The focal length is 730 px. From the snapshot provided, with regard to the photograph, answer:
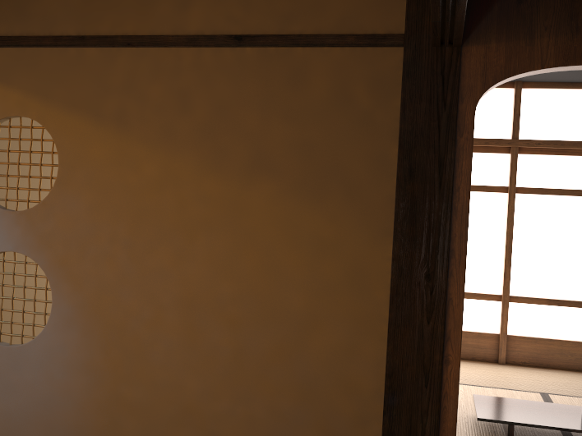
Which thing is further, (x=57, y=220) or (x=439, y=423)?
(x=57, y=220)

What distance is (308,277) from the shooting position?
9.49ft

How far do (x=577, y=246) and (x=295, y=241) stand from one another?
8836 millimetres

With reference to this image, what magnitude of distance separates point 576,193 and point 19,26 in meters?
5.21

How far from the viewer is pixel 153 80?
119 inches

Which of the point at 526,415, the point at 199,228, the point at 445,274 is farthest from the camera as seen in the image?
the point at 526,415

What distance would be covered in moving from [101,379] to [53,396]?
24cm

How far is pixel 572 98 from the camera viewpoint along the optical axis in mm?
10841

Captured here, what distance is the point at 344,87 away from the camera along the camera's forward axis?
286 cm

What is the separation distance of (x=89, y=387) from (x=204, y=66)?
4.75 ft

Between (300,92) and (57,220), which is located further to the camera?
(57,220)

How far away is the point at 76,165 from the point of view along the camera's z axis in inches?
121

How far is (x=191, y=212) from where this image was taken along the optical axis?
299 centimetres

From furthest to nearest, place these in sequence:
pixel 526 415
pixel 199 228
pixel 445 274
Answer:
pixel 526 415 > pixel 199 228 > pixel 445 274

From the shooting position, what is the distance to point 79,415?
3095 mm

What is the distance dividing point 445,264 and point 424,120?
552 millimetres

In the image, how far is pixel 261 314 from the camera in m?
2.93

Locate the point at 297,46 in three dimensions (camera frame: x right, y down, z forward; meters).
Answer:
(0.03, -0.68, 2.88)

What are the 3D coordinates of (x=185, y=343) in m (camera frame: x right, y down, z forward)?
(-0.44, 0.52, 3.00)

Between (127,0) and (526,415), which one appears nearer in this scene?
(127,0)

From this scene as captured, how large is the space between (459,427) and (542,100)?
7364 millimetres

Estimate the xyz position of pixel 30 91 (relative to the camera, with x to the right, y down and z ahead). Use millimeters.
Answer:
(-1136, -553, 3125)

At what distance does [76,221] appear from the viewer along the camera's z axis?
3090mm
